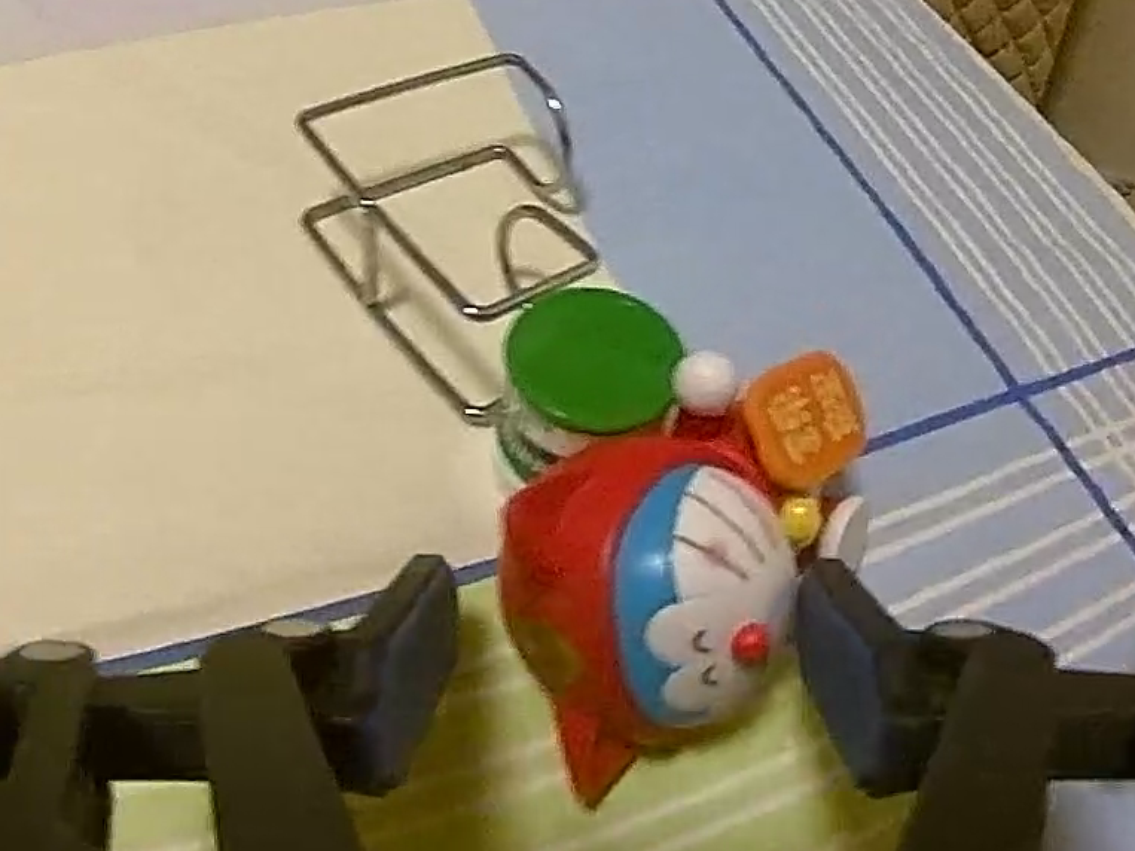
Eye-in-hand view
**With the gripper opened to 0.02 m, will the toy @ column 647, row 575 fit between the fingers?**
no

